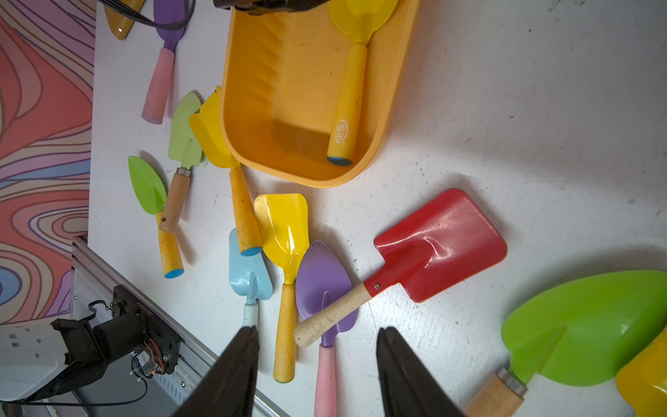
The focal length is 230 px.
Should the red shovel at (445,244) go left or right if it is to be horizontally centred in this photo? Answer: Left.
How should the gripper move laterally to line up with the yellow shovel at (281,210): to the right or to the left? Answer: Left.
